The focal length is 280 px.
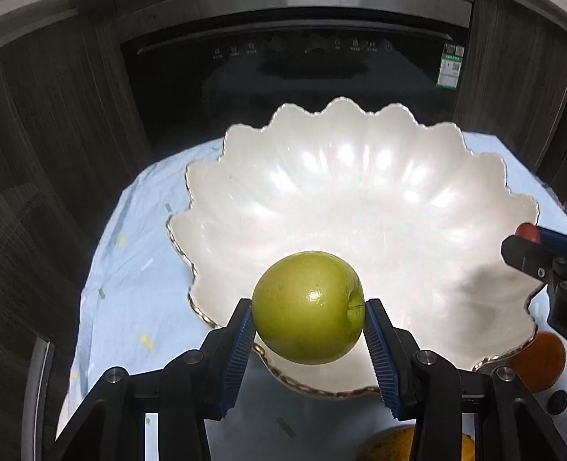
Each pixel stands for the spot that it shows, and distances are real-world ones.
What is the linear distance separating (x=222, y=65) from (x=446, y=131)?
34.3 centimetres

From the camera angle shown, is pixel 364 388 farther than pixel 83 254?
No

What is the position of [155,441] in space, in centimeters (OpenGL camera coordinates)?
(-9.0, -13.9, -13.1)

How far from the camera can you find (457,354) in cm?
12.6

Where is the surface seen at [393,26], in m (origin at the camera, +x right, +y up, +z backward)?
(0.160, 0.318, -0.317)

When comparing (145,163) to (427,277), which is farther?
(145,163)

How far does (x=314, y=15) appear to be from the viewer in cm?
31.7

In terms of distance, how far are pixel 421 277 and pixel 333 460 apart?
0.491 feet

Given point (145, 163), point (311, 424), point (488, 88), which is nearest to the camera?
point (311, 424)

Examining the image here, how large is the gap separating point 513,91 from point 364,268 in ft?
1.690

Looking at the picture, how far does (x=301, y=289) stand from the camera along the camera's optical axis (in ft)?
0.318

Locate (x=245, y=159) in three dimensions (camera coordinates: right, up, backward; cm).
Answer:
(-3.5, 6.4, -24.6)

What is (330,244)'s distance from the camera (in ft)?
0.740

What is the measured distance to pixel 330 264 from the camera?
10.5cm

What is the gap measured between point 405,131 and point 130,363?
0.333 metres

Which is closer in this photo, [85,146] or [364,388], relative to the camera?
[364,388]

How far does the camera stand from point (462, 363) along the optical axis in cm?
11.0

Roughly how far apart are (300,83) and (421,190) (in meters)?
0.276

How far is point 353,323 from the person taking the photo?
0.098m

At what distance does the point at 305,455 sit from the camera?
0.126m

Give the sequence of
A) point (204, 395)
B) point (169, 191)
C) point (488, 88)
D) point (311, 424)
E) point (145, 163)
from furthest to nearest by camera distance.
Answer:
point (145, 163)
point (488, 88)
point (169, 191)
point (311, 424)
point (204, 395)

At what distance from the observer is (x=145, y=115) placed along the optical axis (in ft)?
1.439

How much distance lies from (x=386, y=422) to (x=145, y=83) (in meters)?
0.548
